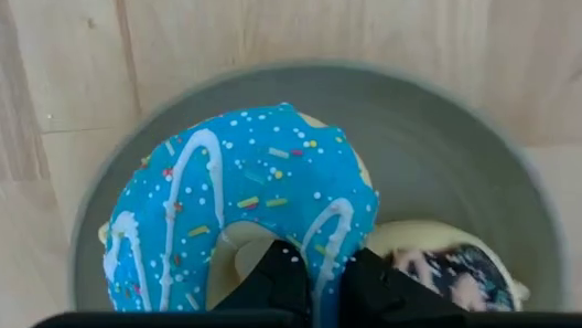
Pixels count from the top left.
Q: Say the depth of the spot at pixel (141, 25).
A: Roughly 14.3 cm.
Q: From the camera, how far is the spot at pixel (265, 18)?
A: Roughly 14.1 cm.
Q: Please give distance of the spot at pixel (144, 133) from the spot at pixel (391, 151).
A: Roughly 10.2 cm.
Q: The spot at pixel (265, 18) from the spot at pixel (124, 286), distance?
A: Roughly 10.8 cm.
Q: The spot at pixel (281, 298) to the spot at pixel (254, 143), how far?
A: Roughly 4.0 cm.
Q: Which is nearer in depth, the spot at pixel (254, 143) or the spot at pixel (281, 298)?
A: The spot at pixel (281, 298).
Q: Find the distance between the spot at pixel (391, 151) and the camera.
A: Roughly 14.8 cm.
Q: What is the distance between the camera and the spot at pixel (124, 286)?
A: Roughly 9.3 cm.
